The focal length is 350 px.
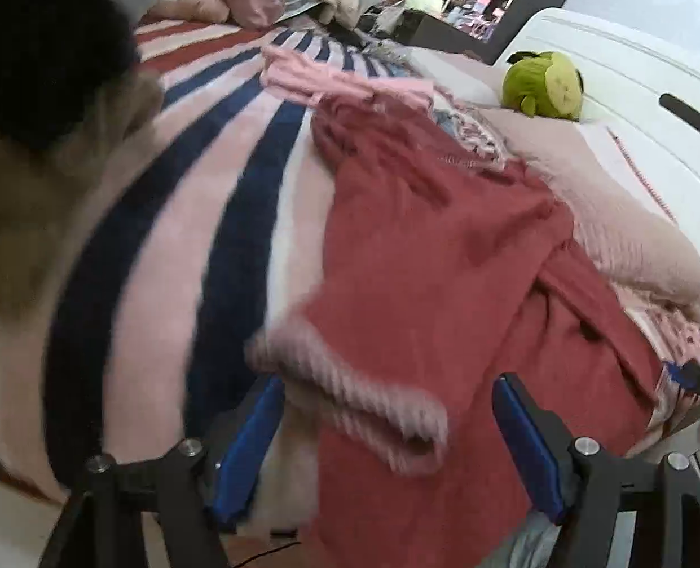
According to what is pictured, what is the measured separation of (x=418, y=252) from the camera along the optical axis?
0.186 meters

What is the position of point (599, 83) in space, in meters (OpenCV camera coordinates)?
(0.778, -0.658, 0.755)

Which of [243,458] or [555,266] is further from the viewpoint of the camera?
[555,266]

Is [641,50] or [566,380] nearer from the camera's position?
[566,380]

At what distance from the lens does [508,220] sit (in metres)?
0.266

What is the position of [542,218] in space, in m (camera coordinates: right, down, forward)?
(0.205, -0.071, 0.326)

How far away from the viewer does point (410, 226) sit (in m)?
0.205

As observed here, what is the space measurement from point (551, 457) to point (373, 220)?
0.563 feet

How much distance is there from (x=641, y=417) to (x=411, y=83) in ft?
1.799

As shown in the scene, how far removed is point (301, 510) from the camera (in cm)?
10.9

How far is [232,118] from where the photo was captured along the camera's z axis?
0.980 feet

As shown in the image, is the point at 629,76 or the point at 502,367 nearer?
the point at 502,367

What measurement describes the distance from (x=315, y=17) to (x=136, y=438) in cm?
202.8

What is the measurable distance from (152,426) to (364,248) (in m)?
0.134

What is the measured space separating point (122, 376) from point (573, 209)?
524mm

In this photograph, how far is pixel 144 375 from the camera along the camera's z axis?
117mm

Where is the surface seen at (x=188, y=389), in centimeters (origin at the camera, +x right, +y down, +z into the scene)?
(-6.4, 4.1, 12.1)

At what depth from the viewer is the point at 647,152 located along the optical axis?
0.607 metres

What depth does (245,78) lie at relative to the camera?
423 mm

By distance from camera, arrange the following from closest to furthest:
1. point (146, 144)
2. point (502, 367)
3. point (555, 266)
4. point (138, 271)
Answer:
point (138, 271) → point (502, 367) → point (146, 144) → point (555, 266)

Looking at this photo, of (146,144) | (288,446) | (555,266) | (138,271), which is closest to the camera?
(288,446)

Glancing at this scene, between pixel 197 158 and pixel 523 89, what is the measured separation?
2.657ft

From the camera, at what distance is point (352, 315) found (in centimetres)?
13.9
